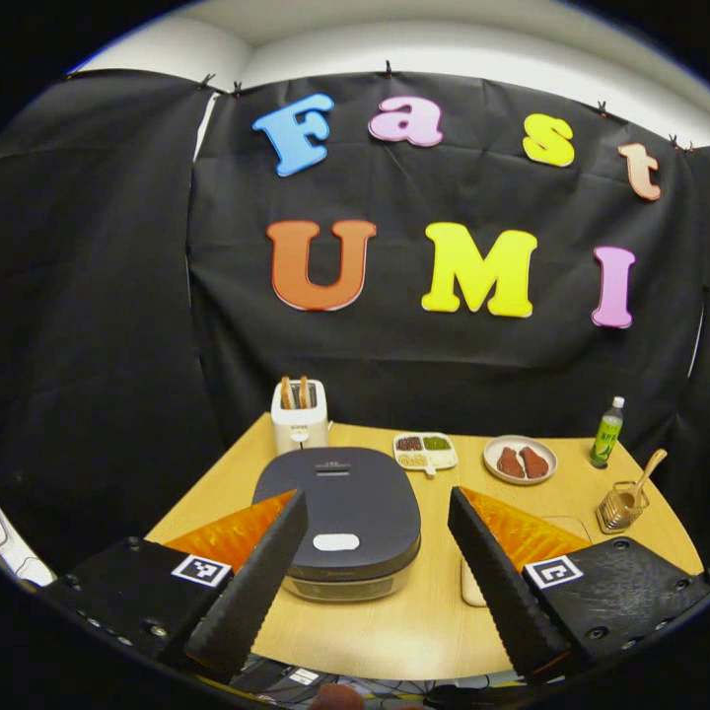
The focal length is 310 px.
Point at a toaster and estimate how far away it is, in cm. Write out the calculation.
Pixel: (299, 413)
Edge pixels: (271, 417), (327, 408)
Size in pixels = √((327 − 271)² + (417 − 408)²) = 57 px
True size ≈ 11.7 cm
Depth = focal length × true size / size in pixels = 310 × 11.7 / 57 = 63.6 cm
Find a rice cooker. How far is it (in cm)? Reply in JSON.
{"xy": [342, 518], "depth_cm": 32.0}
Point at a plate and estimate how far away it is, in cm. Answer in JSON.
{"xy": [519, 460], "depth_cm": 70.1}
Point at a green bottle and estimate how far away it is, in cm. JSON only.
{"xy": [605, 435], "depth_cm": 64.1}
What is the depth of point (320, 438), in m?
0.625
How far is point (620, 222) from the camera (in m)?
0.697
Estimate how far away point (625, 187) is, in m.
0.626
